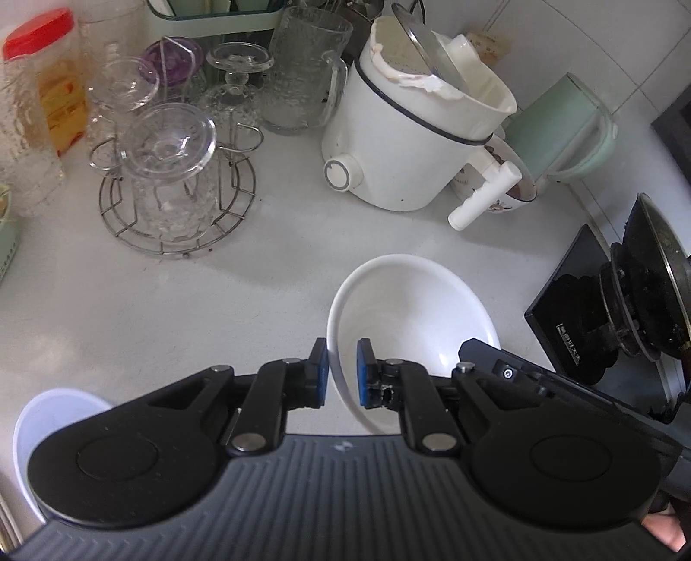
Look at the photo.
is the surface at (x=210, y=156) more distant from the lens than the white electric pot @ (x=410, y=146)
Nope.

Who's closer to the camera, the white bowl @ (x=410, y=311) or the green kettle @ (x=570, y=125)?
The white bowl.

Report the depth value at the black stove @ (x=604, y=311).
About 43.7 centimetres.

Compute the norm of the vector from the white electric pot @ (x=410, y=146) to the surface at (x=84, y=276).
About 32.8 centimetres.

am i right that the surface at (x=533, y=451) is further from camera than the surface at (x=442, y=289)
Nope.

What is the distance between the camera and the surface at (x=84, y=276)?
About 22.2 centimetres.

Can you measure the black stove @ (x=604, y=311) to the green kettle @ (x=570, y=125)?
About 33.7 centimetres.

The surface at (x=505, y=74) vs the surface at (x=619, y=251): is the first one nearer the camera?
Nope.

